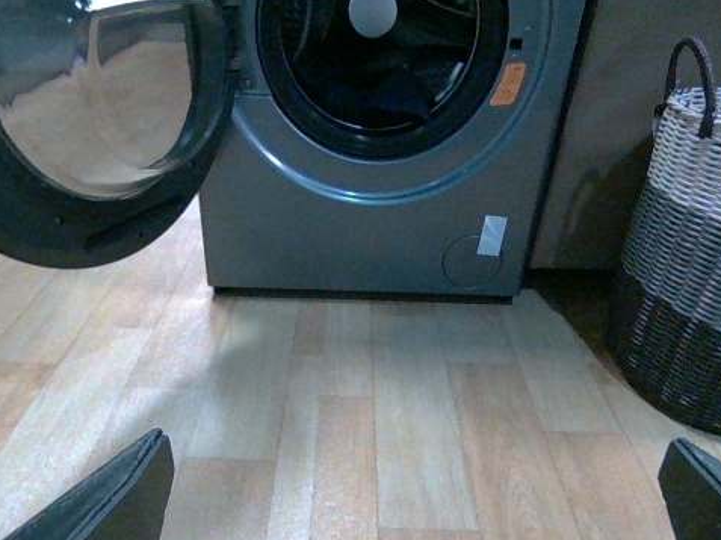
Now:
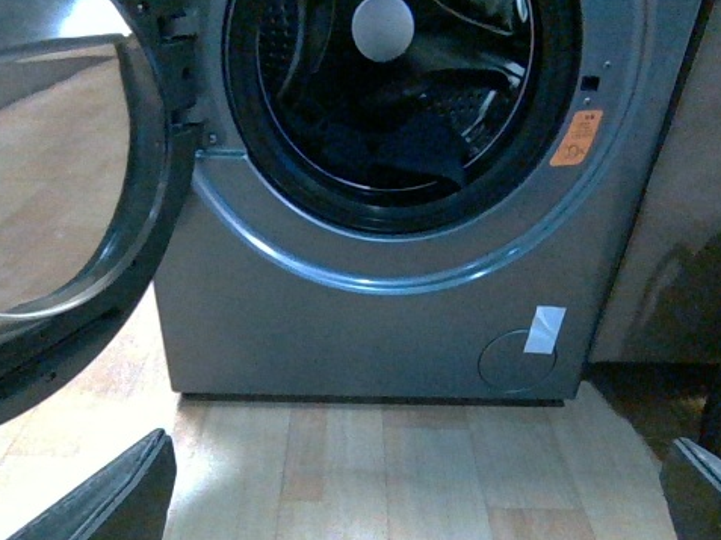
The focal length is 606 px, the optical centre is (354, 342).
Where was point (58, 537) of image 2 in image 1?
on the gripper
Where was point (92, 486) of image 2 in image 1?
on the gripper
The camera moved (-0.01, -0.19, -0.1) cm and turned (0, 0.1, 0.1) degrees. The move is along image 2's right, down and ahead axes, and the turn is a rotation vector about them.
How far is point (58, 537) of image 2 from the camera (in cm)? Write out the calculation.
In image 1: it moves with the camera, so can't triangulate
Depth ≈ 7.4 cm
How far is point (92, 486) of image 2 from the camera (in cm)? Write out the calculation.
In image 1: it moves with the camera, so can't triangulate
Depth ≈ 8.4 cm
